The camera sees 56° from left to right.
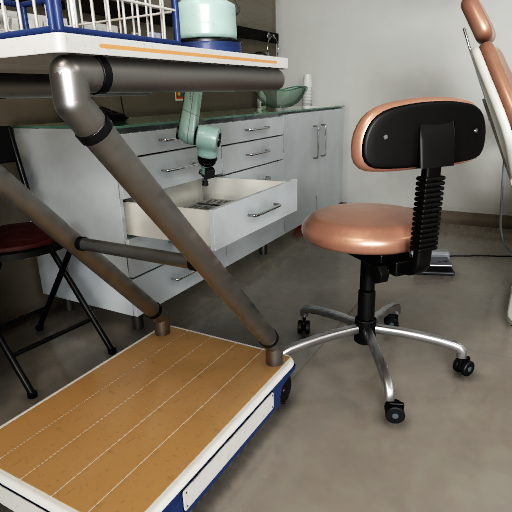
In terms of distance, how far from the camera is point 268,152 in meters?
2.595

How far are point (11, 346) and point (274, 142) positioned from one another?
162.0cm

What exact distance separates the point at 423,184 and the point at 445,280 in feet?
4.200

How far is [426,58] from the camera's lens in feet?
10.332

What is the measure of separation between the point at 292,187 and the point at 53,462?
4.452 ft

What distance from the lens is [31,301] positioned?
2.069 meters

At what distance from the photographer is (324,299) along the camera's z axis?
218.9 centimetres

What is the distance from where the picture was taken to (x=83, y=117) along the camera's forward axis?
2.255 ft

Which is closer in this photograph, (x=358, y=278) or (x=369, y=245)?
(x=369, y=245)

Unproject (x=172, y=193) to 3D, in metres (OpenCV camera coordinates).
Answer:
(-0.361, -0.270, 2.091)

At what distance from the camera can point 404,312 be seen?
203.6 centimetres

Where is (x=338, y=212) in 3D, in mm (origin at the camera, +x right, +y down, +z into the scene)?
(260, -137, 1528)

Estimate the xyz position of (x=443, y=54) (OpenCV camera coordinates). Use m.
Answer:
(1.199, -1.288, 3.094)

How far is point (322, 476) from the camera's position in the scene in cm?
117.7

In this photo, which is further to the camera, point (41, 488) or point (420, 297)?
point (420, 297)

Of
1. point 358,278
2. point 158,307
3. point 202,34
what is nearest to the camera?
point 202,34

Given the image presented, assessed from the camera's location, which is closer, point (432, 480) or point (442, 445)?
point (432, 480)

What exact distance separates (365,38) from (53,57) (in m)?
3.035

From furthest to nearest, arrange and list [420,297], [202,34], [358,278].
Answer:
[358,278] → [420,297] → [202,34]

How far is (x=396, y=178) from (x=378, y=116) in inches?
96.03

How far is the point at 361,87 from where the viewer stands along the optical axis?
3404mm

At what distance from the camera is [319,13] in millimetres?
3399

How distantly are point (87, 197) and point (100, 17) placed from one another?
3.114 ft
